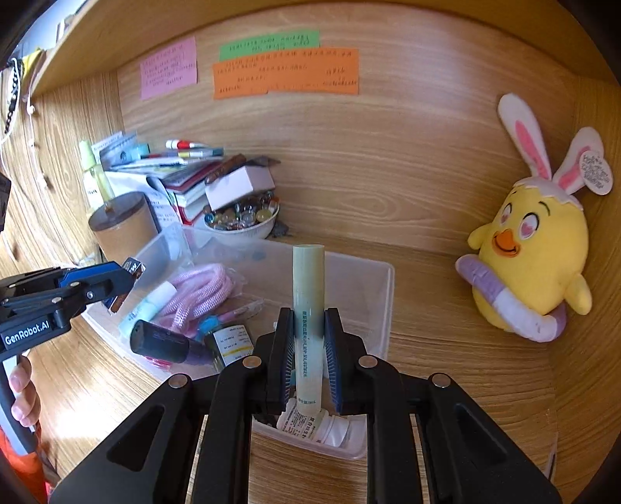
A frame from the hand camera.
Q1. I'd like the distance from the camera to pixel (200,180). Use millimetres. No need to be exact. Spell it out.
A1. two hundred ninety millimetres

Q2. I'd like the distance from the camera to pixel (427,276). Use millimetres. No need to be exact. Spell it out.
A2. two hundred ninety-eight millimetres

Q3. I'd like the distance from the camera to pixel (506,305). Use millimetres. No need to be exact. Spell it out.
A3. one hundred sixty-one millimetres

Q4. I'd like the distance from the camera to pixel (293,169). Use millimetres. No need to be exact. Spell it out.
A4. three hundred twenty-seven millimetres

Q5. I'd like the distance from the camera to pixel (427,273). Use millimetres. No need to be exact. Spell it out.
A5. three hundred two millimetres

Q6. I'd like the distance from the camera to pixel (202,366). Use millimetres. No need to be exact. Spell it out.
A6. two hundred three millimetres

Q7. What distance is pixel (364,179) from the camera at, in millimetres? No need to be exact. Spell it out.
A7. three hundred five millimetres

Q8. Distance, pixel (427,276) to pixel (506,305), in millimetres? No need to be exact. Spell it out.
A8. one hundred thirty-nine millimetres

